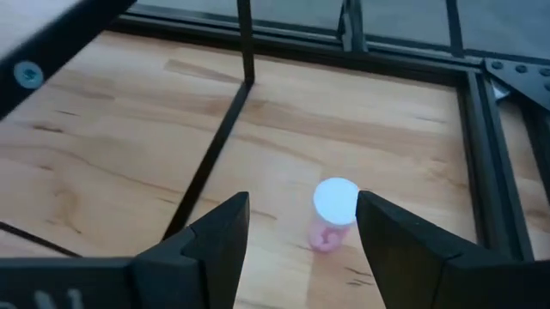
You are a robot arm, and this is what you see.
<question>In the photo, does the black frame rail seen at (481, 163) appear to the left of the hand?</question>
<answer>No.</answer>
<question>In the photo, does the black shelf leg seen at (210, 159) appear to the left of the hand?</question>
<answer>Yes.</answer>
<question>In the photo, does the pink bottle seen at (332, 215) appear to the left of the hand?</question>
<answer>No.</answer>
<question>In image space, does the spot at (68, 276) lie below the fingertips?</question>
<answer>Yes.</answer>
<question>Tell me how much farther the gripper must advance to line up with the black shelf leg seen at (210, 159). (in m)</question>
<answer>0.117 m.</answer>
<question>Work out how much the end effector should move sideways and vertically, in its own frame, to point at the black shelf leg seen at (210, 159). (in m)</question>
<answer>Left: 0.067 m; down: 0.027 m.</answer>
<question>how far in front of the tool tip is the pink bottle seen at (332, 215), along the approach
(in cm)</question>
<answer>2.7 cm.</answer>
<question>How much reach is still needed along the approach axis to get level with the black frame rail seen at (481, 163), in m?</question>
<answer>0.099 m.</answer>
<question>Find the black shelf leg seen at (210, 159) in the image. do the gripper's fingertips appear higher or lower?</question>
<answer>Lower.</answer>
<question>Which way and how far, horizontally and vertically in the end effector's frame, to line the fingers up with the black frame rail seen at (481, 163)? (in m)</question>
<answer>Right: 0.144 m; down: 0.024 m.</answer>
